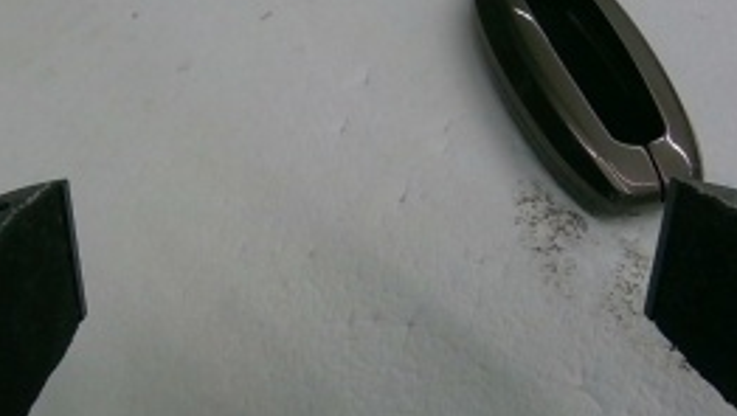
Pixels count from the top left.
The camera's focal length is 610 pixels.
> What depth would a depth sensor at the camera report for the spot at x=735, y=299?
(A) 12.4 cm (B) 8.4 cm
B
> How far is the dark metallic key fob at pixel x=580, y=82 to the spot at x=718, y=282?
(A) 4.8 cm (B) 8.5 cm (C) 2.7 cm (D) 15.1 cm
B
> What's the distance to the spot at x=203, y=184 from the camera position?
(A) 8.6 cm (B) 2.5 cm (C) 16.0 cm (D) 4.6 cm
C
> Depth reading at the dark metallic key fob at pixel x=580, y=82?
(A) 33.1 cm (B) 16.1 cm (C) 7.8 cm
B
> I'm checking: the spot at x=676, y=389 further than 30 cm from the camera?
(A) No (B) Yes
A
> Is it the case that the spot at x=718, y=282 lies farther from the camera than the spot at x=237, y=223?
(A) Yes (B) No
B
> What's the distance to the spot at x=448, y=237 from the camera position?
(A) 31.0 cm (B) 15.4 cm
B
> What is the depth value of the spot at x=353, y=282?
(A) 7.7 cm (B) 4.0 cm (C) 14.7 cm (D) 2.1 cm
C
